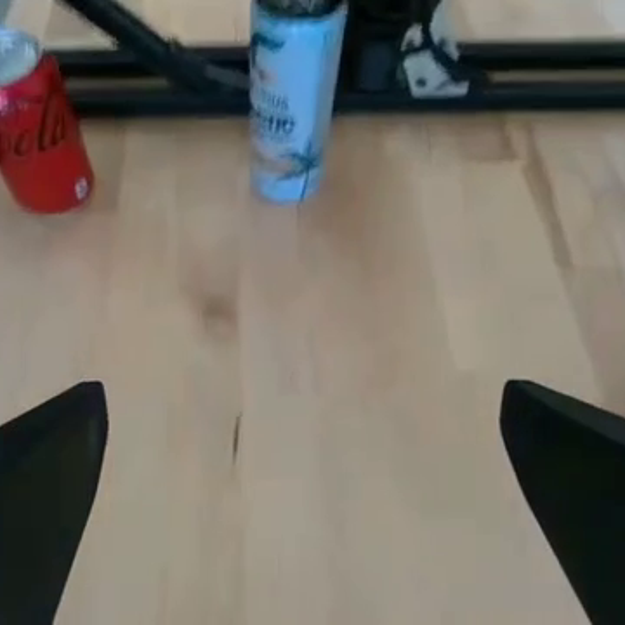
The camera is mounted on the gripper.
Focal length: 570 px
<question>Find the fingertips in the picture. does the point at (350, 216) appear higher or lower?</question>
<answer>Higher.</answer>
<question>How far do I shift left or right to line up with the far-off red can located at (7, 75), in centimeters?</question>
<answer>Left by 15.9 cm.</answer>
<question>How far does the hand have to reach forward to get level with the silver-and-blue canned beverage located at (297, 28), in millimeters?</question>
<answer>253 mm.</answer>
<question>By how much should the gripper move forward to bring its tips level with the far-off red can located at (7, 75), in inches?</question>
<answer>10.7 in.</answer>
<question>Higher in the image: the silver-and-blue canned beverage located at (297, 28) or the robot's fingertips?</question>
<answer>The silver-and-blue canned beverage located at (297, 28).</answer>
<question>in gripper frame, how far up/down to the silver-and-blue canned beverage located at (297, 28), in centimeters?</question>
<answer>Up by 9.4 cm.</answer>
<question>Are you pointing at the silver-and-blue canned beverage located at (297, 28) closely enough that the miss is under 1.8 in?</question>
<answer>No.</answer>
